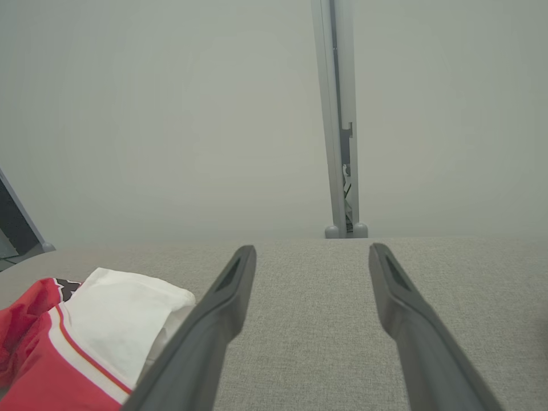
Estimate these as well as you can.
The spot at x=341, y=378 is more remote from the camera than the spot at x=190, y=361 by 16.1 cm.
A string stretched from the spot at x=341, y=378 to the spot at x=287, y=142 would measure 55.7 cm.
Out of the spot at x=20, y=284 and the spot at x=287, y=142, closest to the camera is the spot at x=20, y=284.
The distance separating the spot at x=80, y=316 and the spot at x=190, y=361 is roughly 26.7 cm.
